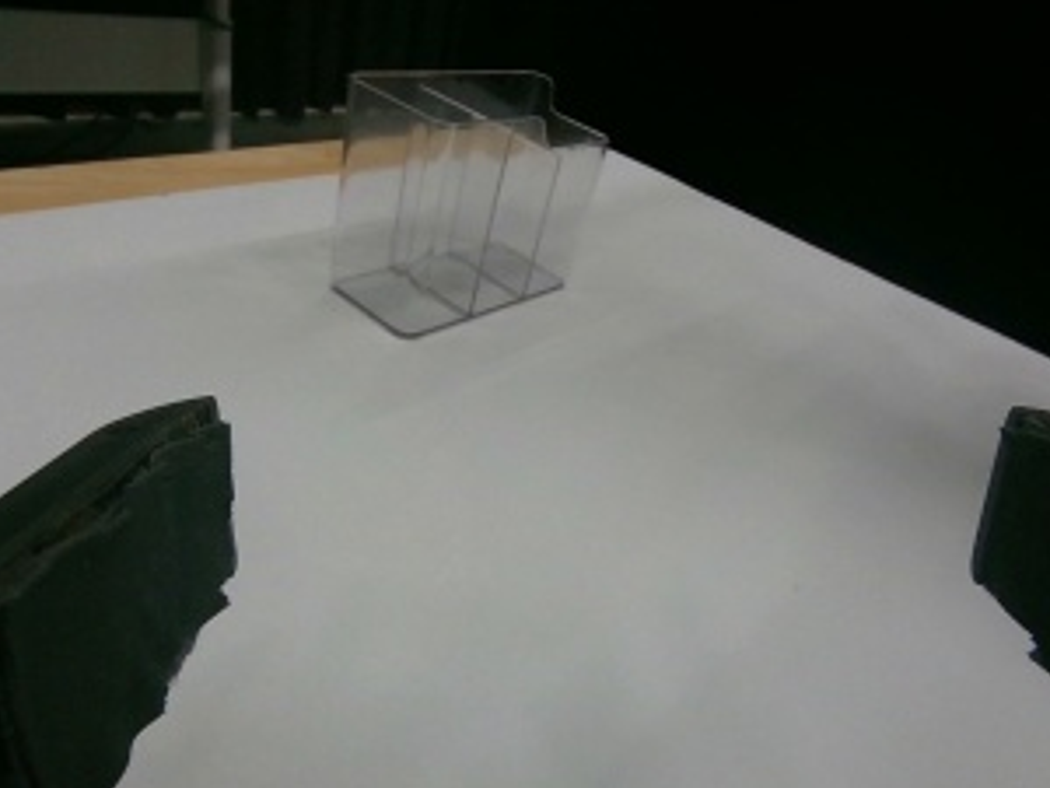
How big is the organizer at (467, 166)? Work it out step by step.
Physical size ≈ 12.0 cm
Opposite edges: (470, 71), (470, 316)
Size in the image = 316 - 71 = 245 px
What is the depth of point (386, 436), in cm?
29.3
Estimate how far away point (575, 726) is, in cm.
21.2
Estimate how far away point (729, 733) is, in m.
0.221
